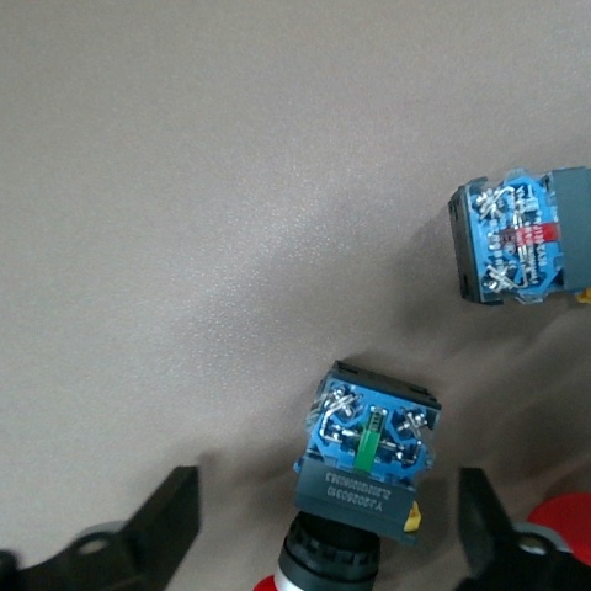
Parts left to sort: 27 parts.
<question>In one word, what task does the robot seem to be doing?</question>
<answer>Picking</answer>
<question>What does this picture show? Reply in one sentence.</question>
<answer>Two black gripper fingers reach over a plain greyish surface holding push-button switch parts with blue, see-through-covered contact blocks, with some red parts partly visible at the edges.</answer>
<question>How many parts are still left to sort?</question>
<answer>There are 27 parts left to sort.</answer>
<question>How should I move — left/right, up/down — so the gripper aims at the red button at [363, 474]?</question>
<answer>1.2 cm right; 1.7 cm up.</answer>
